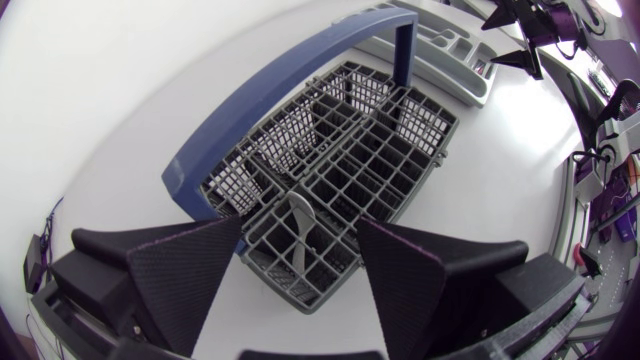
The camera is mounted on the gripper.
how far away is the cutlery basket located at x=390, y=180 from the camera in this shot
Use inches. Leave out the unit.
6.6
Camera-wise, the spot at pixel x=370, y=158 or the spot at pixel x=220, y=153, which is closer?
spot at pixel x=220, y=153
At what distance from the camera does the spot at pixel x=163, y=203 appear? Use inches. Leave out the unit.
12.5
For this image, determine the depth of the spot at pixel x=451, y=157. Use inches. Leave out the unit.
11.6
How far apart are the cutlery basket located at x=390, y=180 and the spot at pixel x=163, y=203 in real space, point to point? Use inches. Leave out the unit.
13.6
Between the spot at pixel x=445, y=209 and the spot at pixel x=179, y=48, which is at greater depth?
spot at pixel x=179, y=48
